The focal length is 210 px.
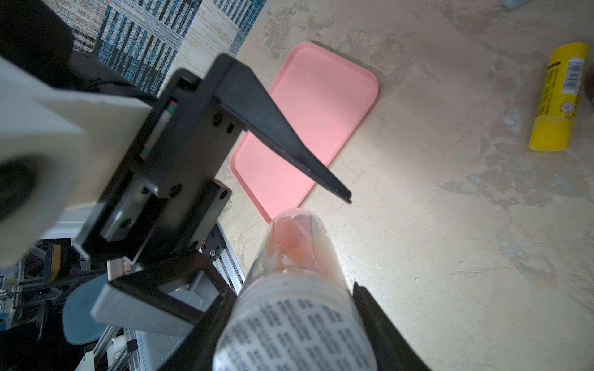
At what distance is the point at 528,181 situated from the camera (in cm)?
22.8

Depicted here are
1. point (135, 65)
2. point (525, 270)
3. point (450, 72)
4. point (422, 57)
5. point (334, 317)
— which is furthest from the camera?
point (135, 65)

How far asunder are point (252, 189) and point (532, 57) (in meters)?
0.46

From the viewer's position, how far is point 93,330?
1076 mm

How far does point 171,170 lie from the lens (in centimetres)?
10.2

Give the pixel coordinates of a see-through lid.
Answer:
(296, 334)

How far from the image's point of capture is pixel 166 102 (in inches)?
4.14

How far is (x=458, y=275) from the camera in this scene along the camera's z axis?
251 millimetres

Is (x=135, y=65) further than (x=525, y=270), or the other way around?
(x=135, y=65)

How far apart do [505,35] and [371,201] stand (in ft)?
0.82

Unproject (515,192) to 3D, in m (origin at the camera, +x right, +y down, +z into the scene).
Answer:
(0.249, 0.009, 0.233)

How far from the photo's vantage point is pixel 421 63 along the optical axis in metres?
0.30

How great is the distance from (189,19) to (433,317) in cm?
74.5

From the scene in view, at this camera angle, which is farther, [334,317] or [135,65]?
[135,65]

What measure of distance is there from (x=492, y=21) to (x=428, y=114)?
0.12m

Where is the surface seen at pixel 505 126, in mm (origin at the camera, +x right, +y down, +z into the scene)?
(249, -62, 245)

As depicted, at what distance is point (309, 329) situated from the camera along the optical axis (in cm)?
6.3

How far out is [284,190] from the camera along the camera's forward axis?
413mm
